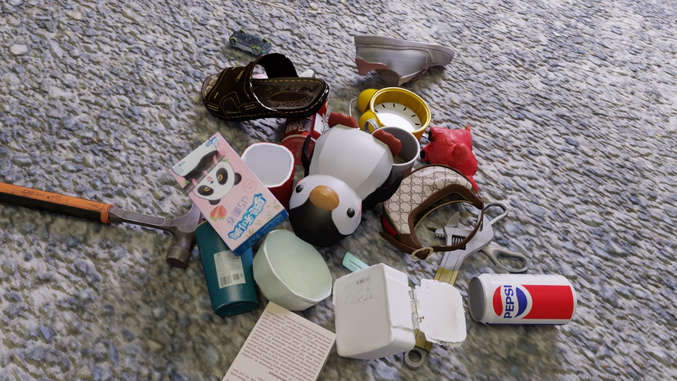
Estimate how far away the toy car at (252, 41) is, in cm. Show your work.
Edge pixels: (231, 35), (270, 50)
Real size across the line of sight ≈ 8.4 cm
Size in pixels = √((270 − 231)² + (50 − 35)²) = 42 px
Focal length ≈ 490 px
Depth = focal length × real size / size in pixels = 490 × 8.4 / 42 = 98.0 cm
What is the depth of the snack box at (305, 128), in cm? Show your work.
Edge pixels: (326, 99), (292, 154)
Real size across the line of sight ≈ 11.2 cm
Size in pixels = √((326 − 292)² + (154 − 99)²) = 65 px
Depth = focal length × real size / size in pixels = 490 × 11.2 / 65 = 84.4 cm
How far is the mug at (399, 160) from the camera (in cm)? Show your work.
Edge pixels: (371, 118), (394, 181)
Real size across the line of sight ≈ 11.2 cm
Size in pixels = √((394 − 371)² + (181 − 118)²) = 67 px
Depth = focal length × real size / size in pixels = 490 × 11.2 / 67 = 81.9 cm
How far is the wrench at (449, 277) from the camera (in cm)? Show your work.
Edge pixels: (485, 215), (403, 363)
Real size across the line of sight ≈ 24.6 cm
Size in pixels = √((485 − 403)² + (363 − 215)²) = 169 px
Depth = focal length × real size / size in pixels = 490 × 24.6 / 169 = 71.3 cm
